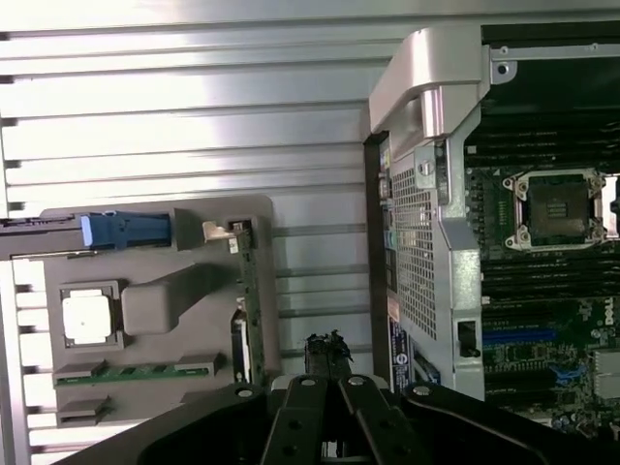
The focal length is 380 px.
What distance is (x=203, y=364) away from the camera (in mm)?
343

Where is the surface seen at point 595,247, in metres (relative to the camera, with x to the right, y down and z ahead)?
(0.271, 0.010, 0.358)

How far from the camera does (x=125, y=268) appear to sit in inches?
14.19

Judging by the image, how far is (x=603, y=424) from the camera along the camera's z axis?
1.202 ft

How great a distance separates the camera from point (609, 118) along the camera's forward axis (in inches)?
13.80

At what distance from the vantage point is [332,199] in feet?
1.217

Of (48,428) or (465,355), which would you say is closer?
(465,355)

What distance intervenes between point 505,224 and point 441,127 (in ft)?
0.631

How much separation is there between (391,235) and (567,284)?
0.182 metres

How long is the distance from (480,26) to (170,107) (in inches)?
10.90

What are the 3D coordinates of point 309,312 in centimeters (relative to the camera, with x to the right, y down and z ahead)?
(0.0, 7.4, 37.5)

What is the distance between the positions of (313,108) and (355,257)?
0.149m

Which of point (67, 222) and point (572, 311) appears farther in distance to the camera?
point (572, 311)

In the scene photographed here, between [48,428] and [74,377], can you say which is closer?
[74,377]

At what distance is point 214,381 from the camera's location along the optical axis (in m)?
0.366

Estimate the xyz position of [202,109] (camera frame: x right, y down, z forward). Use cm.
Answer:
(-10.2, -12.2, 36.4)

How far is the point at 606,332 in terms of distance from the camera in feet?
1.190

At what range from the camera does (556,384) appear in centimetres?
36.3

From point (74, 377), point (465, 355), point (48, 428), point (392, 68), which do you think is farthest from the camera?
point (48, 428)

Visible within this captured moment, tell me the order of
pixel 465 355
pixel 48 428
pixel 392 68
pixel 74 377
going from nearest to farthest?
pixel 465 355 → pixel 392 68 → pixel 74 377 → pixel 48 428

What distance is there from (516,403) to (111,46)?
0.516 meters

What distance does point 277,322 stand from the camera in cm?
36.9

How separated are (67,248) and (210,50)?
0.791 feet
